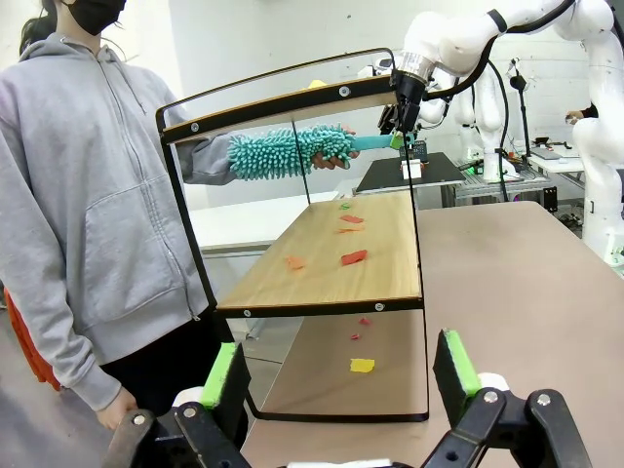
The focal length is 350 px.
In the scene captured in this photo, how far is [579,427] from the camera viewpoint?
0.25m

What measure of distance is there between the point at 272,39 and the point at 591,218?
130.26 inches

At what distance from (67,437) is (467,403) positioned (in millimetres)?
2204

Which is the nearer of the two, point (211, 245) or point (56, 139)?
point (56, 139)

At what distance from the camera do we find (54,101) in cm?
40.4

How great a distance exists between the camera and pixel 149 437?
0.08 meters

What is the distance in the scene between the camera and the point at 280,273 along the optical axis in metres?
0.39

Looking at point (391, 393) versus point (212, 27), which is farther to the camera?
point (212, 27)

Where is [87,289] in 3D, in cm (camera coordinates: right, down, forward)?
(-35.7, 7.8, 47.5)

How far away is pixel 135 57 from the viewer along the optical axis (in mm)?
1722

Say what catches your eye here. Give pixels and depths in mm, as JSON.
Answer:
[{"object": "shelf", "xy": [322, 264], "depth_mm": 394}]

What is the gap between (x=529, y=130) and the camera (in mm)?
2902

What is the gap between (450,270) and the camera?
0.65 m

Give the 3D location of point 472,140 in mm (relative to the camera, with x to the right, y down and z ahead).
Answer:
(1122, -697, 2258)

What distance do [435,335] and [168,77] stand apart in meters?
1.93

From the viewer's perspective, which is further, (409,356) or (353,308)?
(409,356)

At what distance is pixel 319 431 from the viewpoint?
0.36m

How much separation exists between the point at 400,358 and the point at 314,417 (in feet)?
0.49
